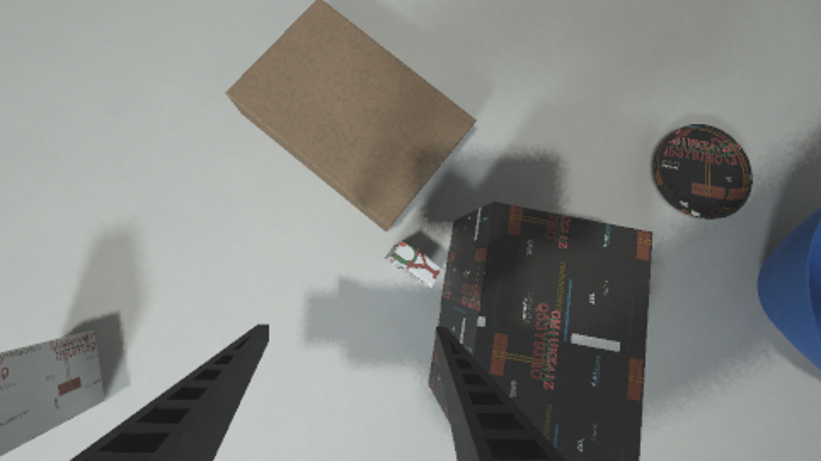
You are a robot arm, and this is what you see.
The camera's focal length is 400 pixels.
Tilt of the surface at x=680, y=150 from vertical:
90 degrees
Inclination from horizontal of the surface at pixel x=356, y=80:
0 degrees
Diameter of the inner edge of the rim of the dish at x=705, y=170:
5.2 cm
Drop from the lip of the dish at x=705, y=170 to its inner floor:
0.8 cm
